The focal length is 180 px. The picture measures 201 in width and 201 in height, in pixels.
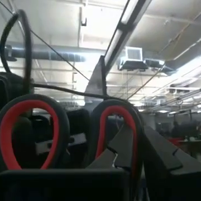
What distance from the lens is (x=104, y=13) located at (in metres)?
2.855

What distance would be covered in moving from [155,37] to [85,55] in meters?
1.430

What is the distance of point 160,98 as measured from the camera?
486.4 centimetres

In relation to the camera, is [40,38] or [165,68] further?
[165,68]

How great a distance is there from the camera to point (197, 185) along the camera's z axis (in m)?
0.039

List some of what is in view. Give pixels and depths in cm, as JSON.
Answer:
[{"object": "red-handled scissors", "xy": [59, 134], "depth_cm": 11.1}]

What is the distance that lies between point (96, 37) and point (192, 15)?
1.715 meters

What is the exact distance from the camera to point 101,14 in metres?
2.886

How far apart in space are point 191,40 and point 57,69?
2.938m

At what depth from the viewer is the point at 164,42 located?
3.565 m

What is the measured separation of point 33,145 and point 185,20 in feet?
11.409

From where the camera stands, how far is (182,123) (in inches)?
178.39

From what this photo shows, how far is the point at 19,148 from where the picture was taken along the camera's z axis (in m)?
0.154

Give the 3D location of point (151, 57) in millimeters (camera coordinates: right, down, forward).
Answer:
(1127, -951, 3895)

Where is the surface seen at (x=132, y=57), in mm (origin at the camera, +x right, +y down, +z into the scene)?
(672, -897, 3721)

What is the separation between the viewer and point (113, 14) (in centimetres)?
286.3

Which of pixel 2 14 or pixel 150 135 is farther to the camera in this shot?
pixel 2 14

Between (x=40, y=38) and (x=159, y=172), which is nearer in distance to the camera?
(x=159, y=172)
